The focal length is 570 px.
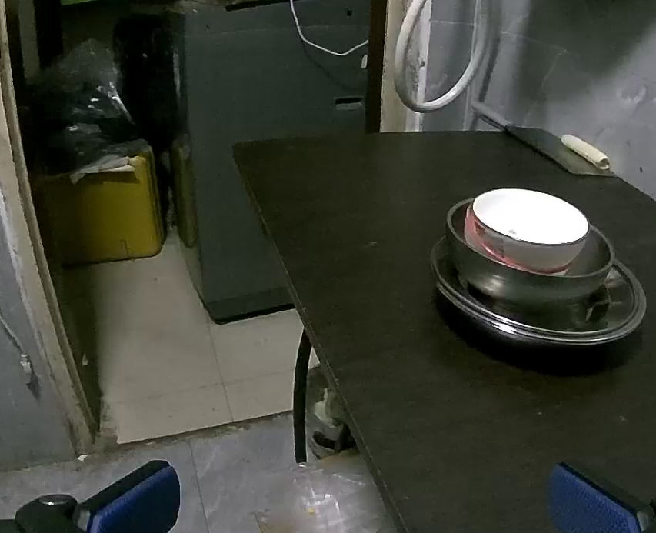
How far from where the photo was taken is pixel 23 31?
1.695 m

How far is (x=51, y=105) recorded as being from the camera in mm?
1628

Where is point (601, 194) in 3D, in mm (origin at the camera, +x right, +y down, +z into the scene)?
(327, -93, 639)

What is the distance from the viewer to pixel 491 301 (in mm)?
384

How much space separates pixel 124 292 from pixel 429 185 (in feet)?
4.454

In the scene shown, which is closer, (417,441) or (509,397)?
(417,441)

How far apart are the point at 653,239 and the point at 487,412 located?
0.351m

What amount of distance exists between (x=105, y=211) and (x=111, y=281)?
22.8 cm

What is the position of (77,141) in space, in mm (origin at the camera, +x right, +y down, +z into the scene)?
(-780, -401, 1649)

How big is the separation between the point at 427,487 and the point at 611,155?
2.001ft

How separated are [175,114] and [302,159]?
2.836 feet

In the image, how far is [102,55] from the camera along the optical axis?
1745mm

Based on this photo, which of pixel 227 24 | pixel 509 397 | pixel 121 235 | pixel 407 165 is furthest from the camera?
pixel 121 235

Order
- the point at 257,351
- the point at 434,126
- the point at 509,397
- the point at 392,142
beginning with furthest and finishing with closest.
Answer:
the point at 257,351
the point at 434,126
the point at 392,142
the point at 509,397

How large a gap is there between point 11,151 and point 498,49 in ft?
2.769

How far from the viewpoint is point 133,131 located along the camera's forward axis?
5.753 feet

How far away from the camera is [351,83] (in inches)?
53.66

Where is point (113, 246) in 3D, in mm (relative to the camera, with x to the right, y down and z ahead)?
(-722, -77, 1850)

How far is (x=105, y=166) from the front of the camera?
1.682 metres

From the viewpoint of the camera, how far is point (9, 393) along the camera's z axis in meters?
1.045

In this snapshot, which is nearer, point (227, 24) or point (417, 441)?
point (417, 441)

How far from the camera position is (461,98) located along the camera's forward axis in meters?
1.011

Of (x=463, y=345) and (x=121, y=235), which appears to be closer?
(x=463, y=345)
